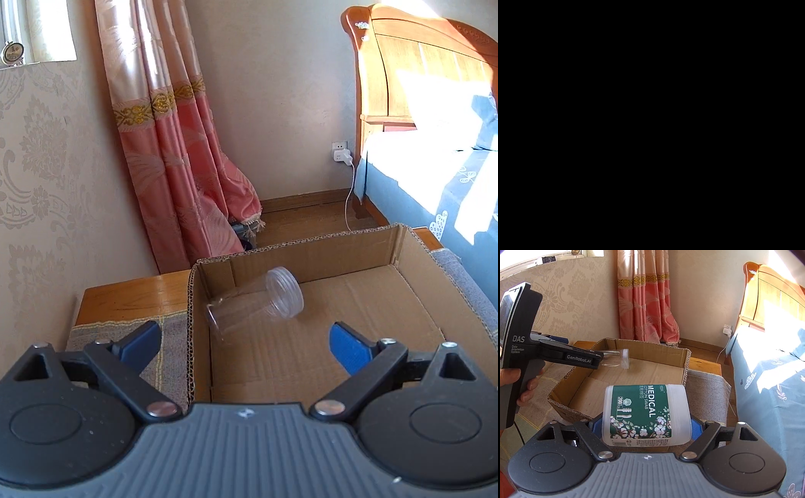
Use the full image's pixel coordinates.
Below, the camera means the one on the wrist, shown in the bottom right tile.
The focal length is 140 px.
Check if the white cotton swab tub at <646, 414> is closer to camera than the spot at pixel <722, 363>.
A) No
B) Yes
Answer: B
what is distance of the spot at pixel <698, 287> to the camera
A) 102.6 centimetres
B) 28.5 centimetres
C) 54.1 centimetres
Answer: A
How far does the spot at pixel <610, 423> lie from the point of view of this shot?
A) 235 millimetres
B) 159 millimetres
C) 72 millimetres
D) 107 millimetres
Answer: D
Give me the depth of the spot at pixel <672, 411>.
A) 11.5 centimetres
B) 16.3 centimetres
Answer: A
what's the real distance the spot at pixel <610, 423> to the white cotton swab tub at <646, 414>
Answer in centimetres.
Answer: 3.0 centimetres
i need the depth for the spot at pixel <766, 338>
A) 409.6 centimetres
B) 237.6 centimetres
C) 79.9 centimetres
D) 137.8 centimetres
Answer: C
